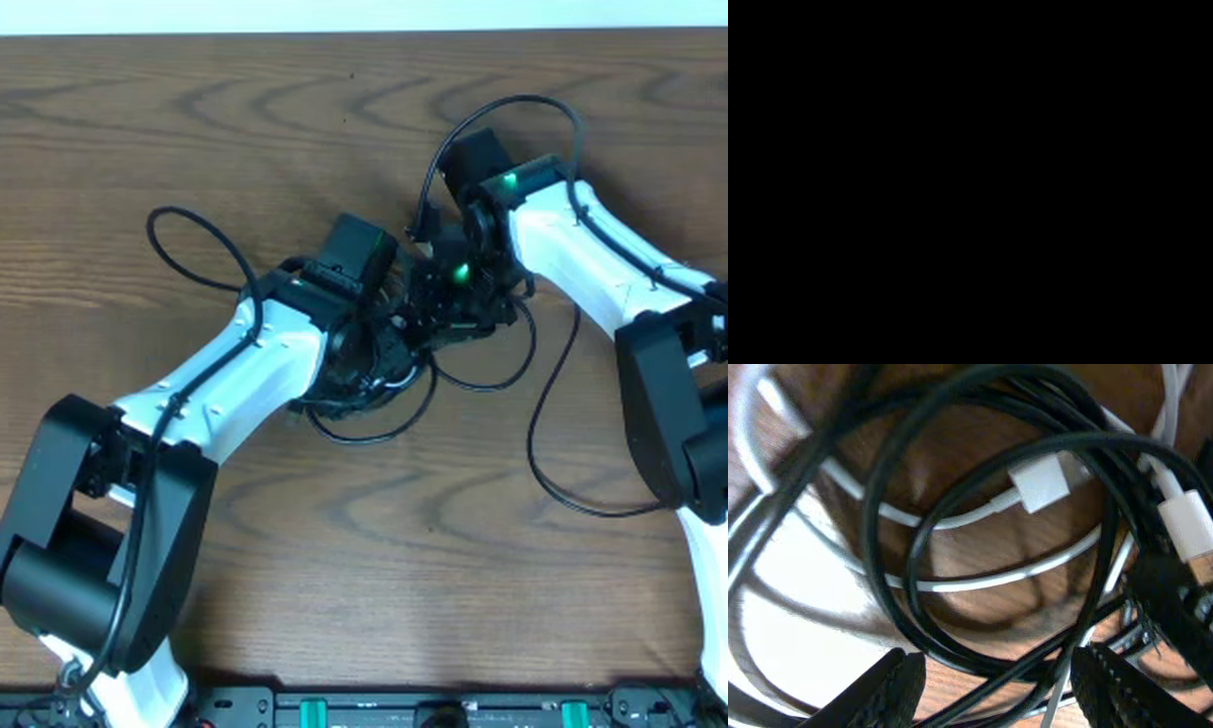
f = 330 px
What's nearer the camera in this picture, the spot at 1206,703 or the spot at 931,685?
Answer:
spot at 931,685
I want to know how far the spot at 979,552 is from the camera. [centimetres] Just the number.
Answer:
10.4
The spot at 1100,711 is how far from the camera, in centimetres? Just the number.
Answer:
8.1
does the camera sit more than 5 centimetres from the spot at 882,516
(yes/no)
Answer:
yes
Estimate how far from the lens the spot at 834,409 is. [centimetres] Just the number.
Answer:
8.2
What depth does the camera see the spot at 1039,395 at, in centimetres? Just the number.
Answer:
8.4
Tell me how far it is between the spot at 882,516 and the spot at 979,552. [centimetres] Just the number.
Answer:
3.1
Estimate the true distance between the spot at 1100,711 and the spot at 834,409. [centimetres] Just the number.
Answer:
10.1
